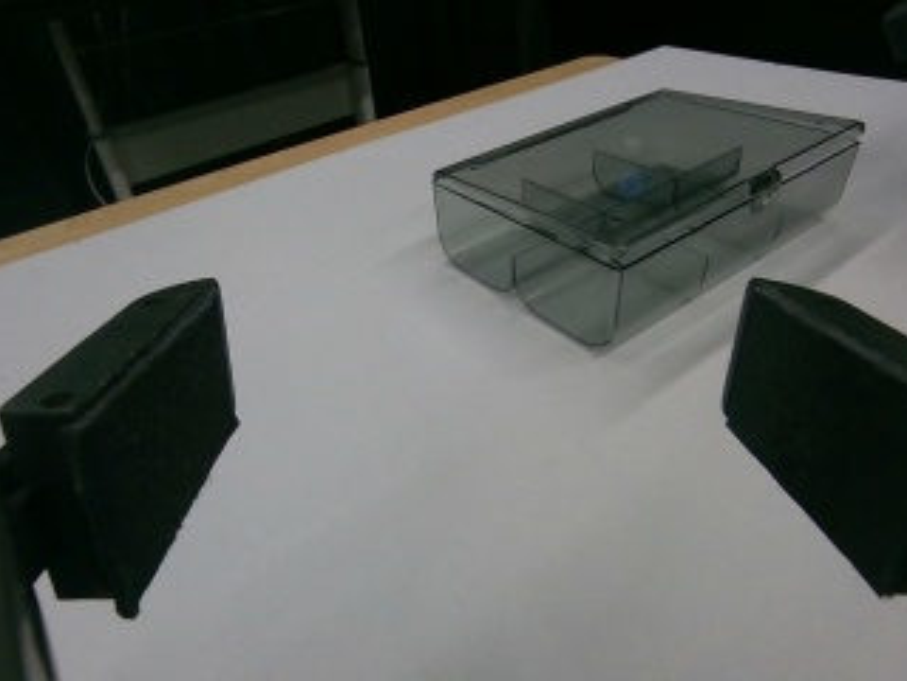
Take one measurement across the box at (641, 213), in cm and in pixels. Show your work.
True size ~ 20.9 cm
Edges: (474, 274), (861, 135)
Apparent size = sqrt((861 - 474)**2 + (274 - 135)**2) = 411 px
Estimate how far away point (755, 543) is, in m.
0.187
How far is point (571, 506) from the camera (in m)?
0.204
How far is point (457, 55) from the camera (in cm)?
179.1
